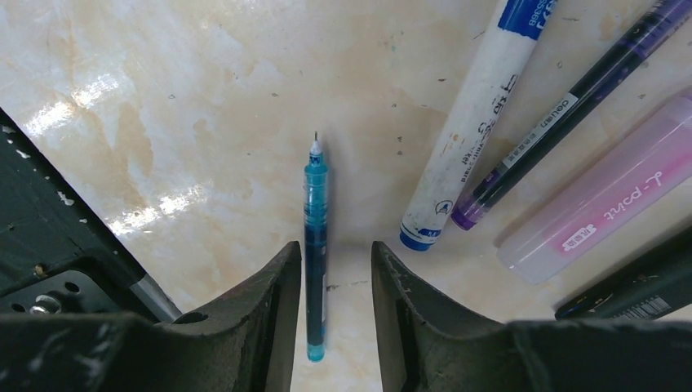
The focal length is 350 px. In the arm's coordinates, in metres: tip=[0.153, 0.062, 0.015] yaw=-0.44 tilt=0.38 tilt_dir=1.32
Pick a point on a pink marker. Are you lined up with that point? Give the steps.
Pink marker: pixel (645, 167)
Where the gripper would land: (338, 237)
Gap right in the picture ≈ 0.102 m
Gap up in the picture ≈ 0.045 m
Picture right, in the arm's axes = (cos(yaw), sin(yaw)) = (cos(-0.44), sin(-0.44)) = (0.905, -0.426)
Picture up, in the arm's axes = (-sin(yaw), cos(yaw)) = (0.426, 0.905)
Move = gap right × picture right + gap up × picture up = 0.102 × (0.905, -0.426) + 0.045 × (0.426, 0.905) = (0.111, -0.003) m
Target = tip + move = (0.153, 0.062) + (0.111, -0.003) = (0.264, 0.059) m
Length of the move = √(0.111² + (-0.003)²) = 0.111 m
Lined up (within 0.02 m)? 0.111 ≥ 0.02, so no
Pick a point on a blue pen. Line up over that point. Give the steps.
Blue pen: pixel (316, 169)
Where the gripper would land: (338, 237)
Gap right in the picture ≈ -0.008 m
Gap up in the picture ≈ 0.035 m
Picture right, in the arm's axes = (cos(yaw), sin(yaw)) = (cos(-0.44), sin(-0.44)) = (0.905, -0.426)
Picture up, in the arm's axes = (-sin(yaw), cos(yaw)) = (0.426, 0.905)
Move = gap right × picture right + gap up × picture up = -0.008 × (0.905, -0.426) + 0.035 × (0.426, 0.905) = (0.008, 0.035) m
Target = tip + move = (0.153, 0.062) + (0.008, 0.035) = (0.161, 0.097) m
Length of the move = √(0.008² + 0.035²) = 0.036 m
Already lined up (within 0.02 m)? 0.036 ≥ 0.02, so no
